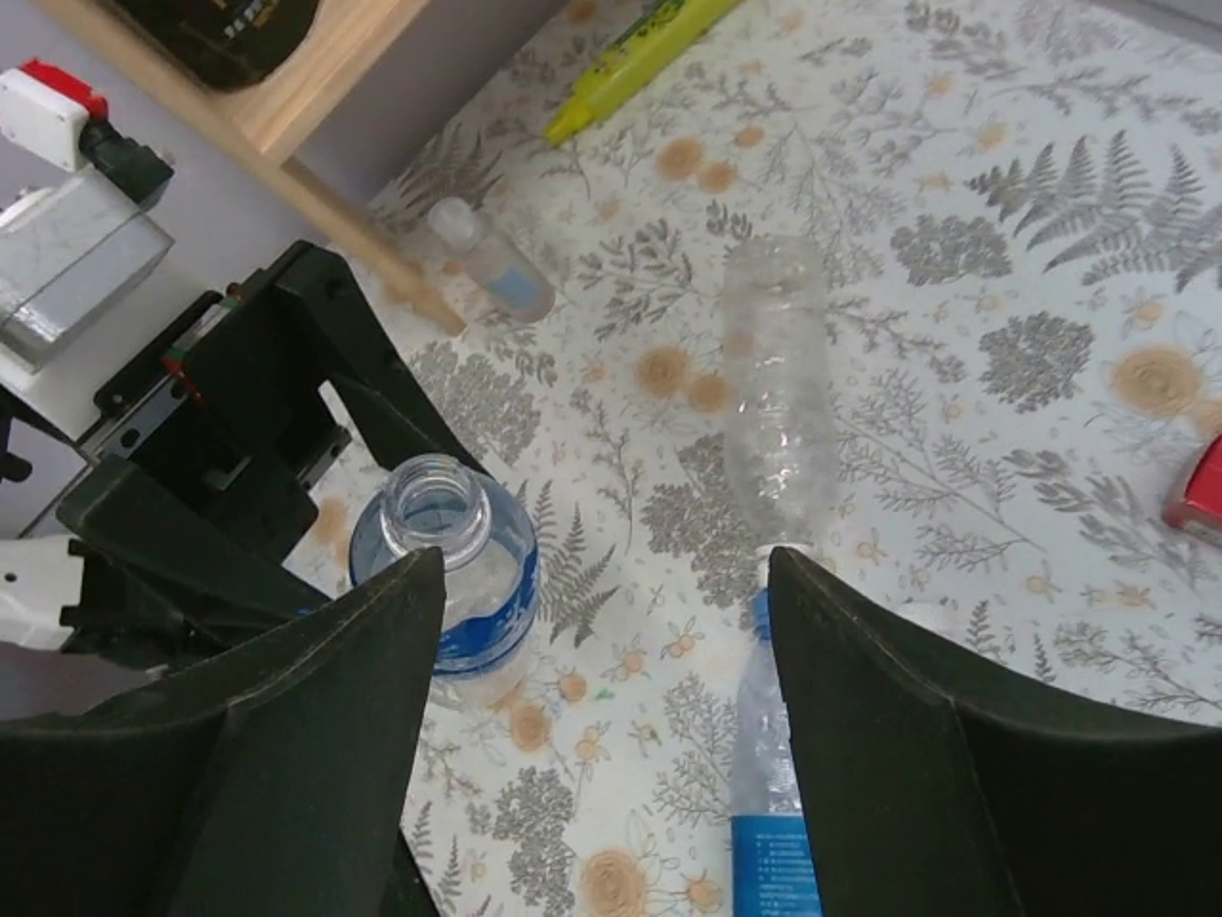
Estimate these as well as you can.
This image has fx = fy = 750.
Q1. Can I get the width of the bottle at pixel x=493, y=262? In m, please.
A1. Maybe 0.040m.

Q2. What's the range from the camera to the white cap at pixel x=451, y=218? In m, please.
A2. About 0.500m.

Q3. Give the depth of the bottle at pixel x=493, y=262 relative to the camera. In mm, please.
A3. I'd estimate 530mm.

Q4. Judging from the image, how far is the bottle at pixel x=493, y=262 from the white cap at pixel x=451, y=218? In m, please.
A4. Straight line: 0.044m.

